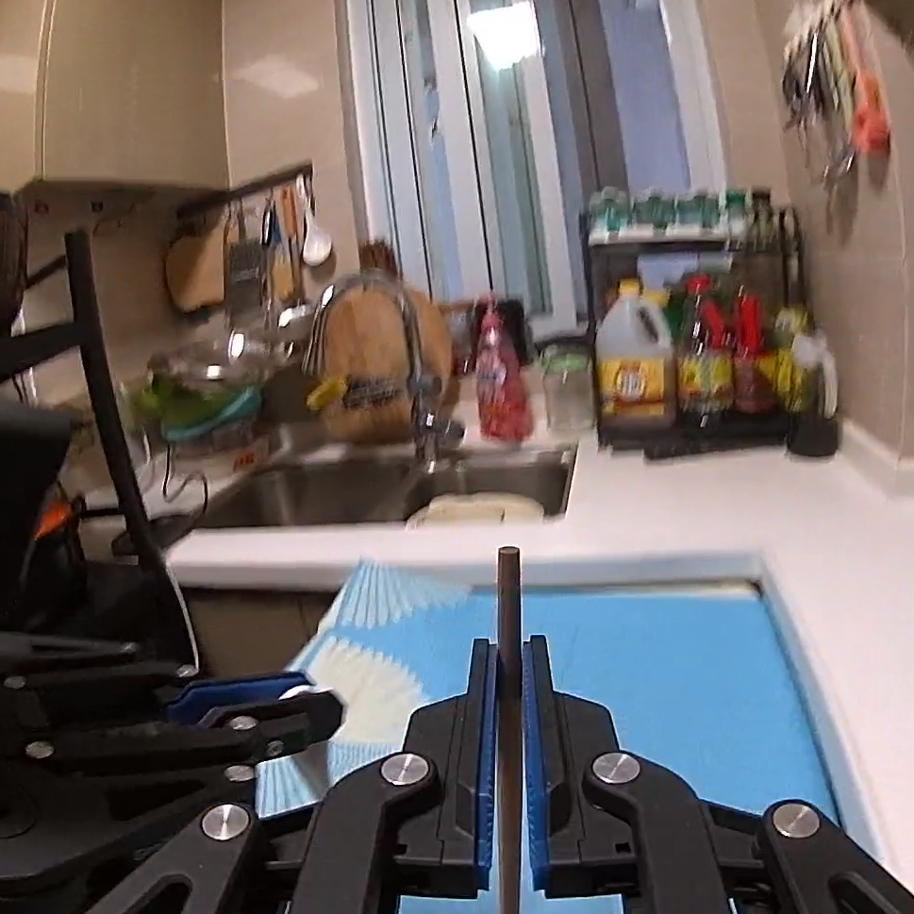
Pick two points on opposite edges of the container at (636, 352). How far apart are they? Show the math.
True span: about 13.3 cm
Opposite edges: (596, 353), (674, 352)
Span in the image = sqrt((674 - 596)^2 + (353 - 352)^2) = 78 px
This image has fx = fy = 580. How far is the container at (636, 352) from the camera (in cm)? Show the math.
Depth = focal length * true span / span in the image = 580 * 13.3 / 78 = 98.9 cm
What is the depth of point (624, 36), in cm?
90.7
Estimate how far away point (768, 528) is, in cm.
64.8
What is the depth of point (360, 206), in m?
1.108
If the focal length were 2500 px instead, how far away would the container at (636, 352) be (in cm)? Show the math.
Depth = focal length * true span / span in the image = 2500 * 13.3 / 78 = 426.3 cm
